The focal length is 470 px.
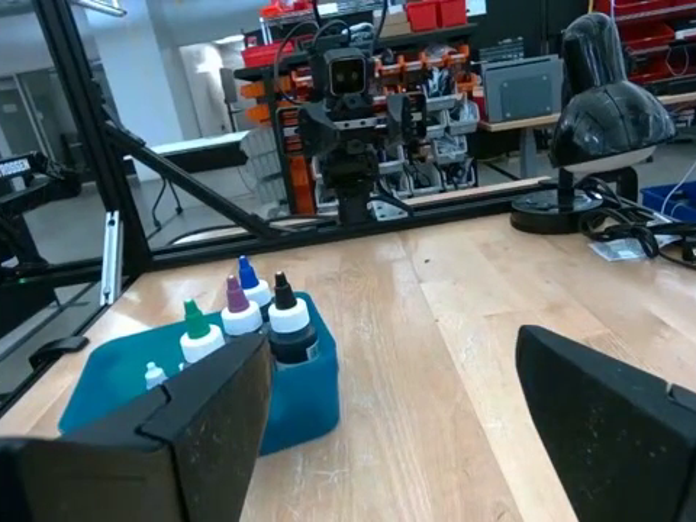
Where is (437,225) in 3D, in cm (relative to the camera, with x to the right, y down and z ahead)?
(14.4, -5.7, 76.1)

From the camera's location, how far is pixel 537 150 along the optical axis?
107.92 inches

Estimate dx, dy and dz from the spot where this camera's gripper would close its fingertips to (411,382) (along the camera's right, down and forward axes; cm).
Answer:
(4.2, 8.3, 28.5)

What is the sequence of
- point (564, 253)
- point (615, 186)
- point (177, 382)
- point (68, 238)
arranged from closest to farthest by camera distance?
point (177, 382)
point (564, 253)
point (615, 186)
point (68, 238)

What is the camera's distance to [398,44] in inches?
84.32

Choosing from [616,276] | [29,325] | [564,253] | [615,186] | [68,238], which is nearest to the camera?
[616,276]

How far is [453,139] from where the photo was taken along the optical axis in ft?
7.415

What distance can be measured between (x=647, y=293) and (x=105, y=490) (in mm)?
522

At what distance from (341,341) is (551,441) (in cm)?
38.6

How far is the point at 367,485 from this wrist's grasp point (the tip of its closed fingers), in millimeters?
233

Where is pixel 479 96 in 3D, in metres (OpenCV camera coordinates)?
(0.646, -0.809, 2.307)

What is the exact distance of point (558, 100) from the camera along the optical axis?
87.62 inches

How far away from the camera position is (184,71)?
4632 millimetres

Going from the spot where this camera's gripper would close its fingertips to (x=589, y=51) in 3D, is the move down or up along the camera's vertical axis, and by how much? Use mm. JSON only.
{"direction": "up", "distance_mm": 243}

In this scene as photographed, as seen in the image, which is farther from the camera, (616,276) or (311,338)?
(616,276)

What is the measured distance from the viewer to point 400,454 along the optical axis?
32.1 centimetres

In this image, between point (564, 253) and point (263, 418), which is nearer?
point (263, 418)

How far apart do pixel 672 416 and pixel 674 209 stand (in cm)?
287.1

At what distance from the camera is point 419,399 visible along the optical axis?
1.215ft

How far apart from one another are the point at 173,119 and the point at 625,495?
5216 mm

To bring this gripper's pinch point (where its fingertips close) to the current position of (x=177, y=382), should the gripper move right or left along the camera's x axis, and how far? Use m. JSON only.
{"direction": "left", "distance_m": 0.038}

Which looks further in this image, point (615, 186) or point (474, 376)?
point (615, 186)

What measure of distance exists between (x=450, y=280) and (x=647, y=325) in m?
0.212

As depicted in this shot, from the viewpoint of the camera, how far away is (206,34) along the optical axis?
4.534 m

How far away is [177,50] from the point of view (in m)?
4.566

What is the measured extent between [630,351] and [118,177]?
71.2 cm

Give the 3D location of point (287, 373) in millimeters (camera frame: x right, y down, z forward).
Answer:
(-41, 76, 319)
